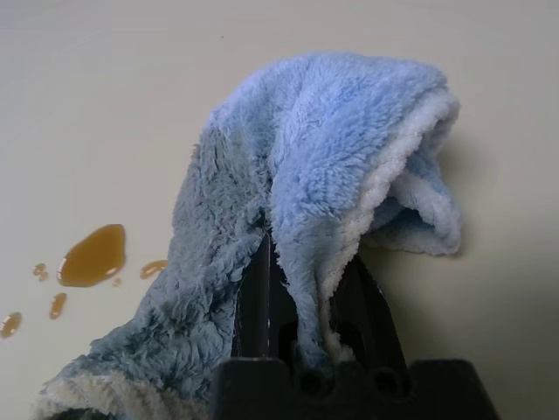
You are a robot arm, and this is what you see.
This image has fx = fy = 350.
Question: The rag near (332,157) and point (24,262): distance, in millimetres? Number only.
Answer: 186

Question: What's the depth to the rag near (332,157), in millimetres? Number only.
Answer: 84

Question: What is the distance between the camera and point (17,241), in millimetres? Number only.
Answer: 200

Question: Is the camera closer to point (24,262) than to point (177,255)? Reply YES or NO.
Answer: NO

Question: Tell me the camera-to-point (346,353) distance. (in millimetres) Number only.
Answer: 77

